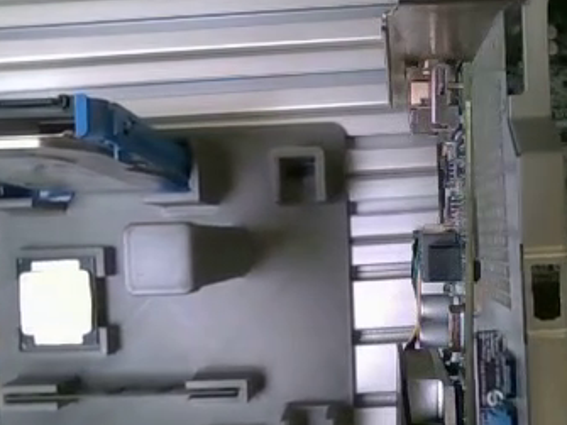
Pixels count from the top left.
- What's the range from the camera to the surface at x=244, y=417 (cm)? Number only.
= 40.6
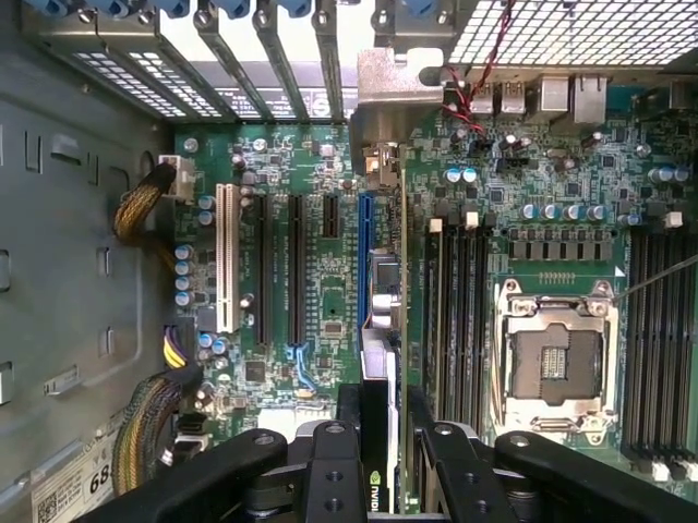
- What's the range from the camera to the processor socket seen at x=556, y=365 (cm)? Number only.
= 26.0
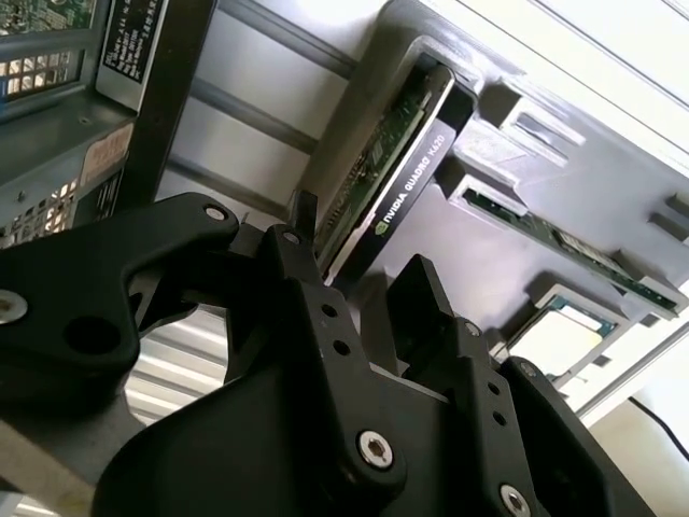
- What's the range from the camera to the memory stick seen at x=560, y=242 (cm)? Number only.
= 20.1
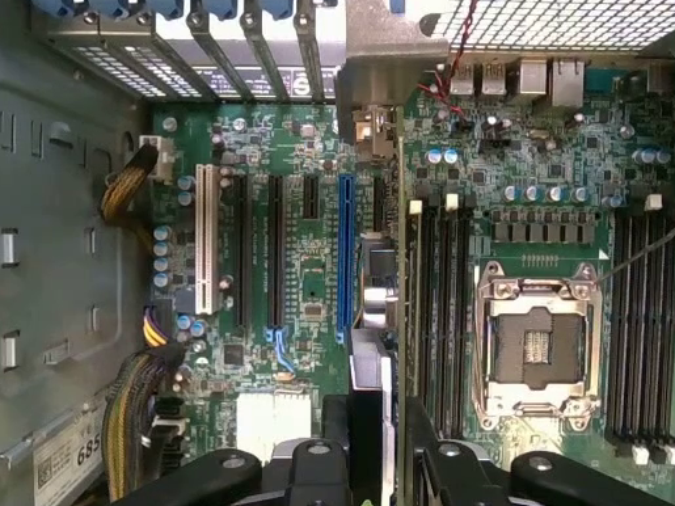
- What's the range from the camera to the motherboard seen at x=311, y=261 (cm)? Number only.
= 30.7
